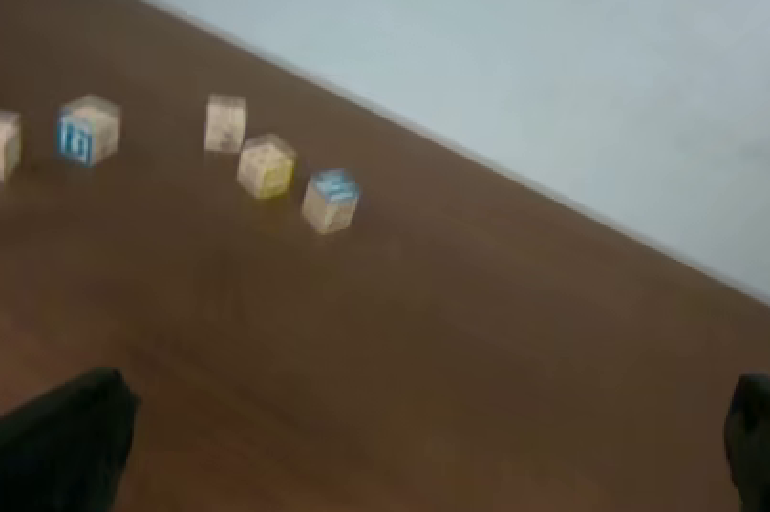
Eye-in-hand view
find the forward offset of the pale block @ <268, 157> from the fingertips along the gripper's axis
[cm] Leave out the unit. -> 38.0
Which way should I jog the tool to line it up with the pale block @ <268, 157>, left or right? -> left
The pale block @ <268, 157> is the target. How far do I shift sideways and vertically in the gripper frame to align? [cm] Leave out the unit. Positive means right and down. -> (-12.8, 12.1)
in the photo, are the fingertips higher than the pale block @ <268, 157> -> no
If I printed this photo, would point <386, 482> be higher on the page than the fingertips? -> no
